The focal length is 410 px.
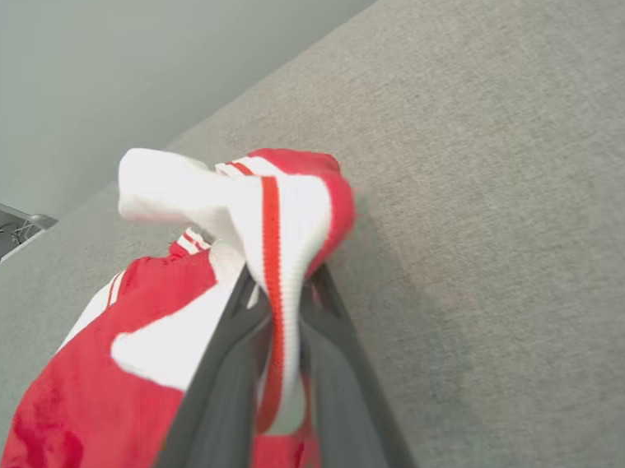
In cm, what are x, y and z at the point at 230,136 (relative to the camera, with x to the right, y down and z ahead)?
(-7.3, -8.7, 35.2)

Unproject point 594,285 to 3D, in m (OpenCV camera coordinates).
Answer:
(0.114, 0.021, 0.174)

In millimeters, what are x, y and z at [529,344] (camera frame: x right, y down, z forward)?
(89, 46, 177)

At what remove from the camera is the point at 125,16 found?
1.565 ft

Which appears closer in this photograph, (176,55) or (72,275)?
(72,275)

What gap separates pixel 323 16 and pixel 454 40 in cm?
30.4

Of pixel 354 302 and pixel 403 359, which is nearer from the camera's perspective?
pixel 403 359

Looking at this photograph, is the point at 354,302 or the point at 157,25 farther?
the point at 157,25

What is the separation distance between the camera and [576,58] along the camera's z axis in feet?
0.71

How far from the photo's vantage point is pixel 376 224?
9.18 inches

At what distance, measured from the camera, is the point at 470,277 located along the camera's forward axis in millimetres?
198

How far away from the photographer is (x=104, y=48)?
510mm

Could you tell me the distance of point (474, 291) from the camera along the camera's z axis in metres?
0.19

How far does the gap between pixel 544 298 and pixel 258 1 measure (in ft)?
1.53

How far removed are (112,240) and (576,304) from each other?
36.4 centimetres

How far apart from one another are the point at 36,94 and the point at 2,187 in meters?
0.30

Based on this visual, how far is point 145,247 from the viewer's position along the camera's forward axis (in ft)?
1.11

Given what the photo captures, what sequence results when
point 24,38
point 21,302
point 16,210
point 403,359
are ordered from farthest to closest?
point 16,210 > point 24,38 > point 21,302 > point 403,359

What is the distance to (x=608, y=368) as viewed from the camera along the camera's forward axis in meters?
0.16

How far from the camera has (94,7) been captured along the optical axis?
1.510ft

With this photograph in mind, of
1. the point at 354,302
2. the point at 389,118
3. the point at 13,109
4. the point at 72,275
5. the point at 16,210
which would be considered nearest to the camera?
the point at 354,302

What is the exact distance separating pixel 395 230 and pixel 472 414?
0.09 meters

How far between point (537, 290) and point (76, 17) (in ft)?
1.86
